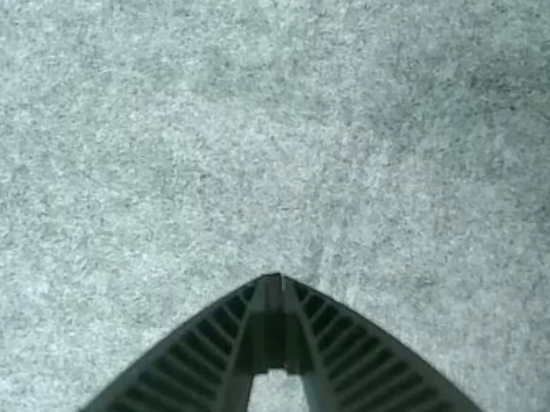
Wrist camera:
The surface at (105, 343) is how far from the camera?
About 25.4 cm.

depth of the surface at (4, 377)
About 26.1 cm.

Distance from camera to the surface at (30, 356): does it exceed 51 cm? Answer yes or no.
No.

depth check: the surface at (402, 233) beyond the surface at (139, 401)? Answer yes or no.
Yes.

